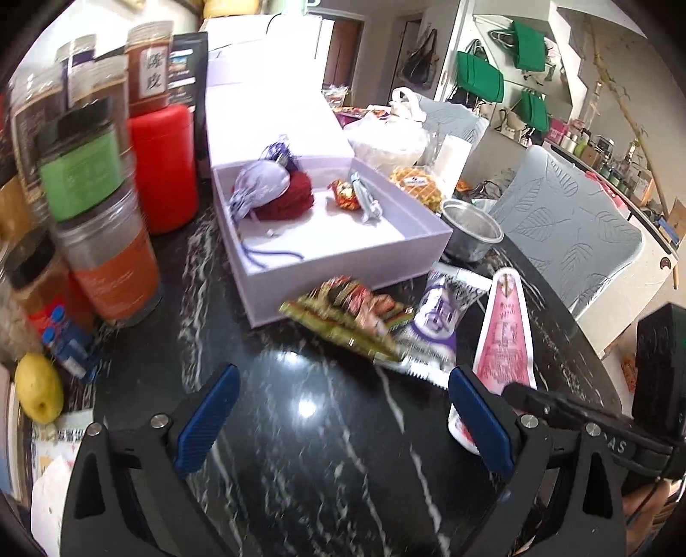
**What's the distance to the spot at (259,397) from the camera position (cm)?**
17.2 centimetres.

**I want the one farther from the camera, the spot at (454,285) or the spot at (266,120).**
The spot at (266,120).

**Roughly how far is the spot at (266,120) from the spot at (299,82) in the actual scene (cm)?**
16.0 centimetres.

**what is distance between the spot at (413,202) and the spot at (466,236)
(in cm)**
7.9 centimetres.

**Between the spot at (202,141) and the spot at (259,397), how far is it (cm)?**
39.4 centimetres.

**what is distance of the spot at (466,236) to the camera
(in cm)**
29.3 centimetres.

**which of the spot at (202,141) and the spot at (299,82) does the camera see from farther away**
The spot at (299,82).

**How far back from the lens is the spot at (413,202) (cm)?**
31.2 centimetres.

